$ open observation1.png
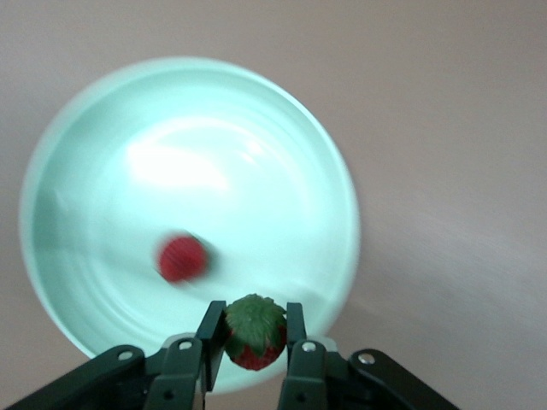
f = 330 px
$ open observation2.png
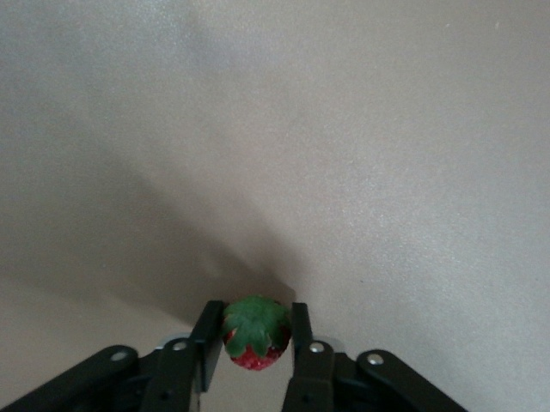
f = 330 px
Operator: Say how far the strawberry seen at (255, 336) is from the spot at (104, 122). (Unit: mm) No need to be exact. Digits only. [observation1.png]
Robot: 159
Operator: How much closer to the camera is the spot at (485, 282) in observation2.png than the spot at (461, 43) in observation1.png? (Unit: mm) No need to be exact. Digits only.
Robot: 58
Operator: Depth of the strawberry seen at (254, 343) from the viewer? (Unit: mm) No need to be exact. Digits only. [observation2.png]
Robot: 136
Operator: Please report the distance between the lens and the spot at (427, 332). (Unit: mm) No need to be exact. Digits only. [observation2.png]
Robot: 168
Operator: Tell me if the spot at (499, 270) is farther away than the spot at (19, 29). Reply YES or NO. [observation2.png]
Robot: YES
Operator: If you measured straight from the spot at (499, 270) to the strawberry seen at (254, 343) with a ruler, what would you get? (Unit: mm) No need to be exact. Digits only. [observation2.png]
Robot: 125
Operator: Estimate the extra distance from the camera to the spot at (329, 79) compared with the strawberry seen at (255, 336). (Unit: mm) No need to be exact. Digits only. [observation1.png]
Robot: 88
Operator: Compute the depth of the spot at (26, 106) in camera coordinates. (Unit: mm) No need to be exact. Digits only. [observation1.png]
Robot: 222
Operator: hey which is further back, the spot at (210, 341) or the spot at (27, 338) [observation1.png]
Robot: spot at (27, 338)
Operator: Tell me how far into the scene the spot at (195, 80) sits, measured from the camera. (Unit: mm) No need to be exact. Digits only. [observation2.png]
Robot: 139
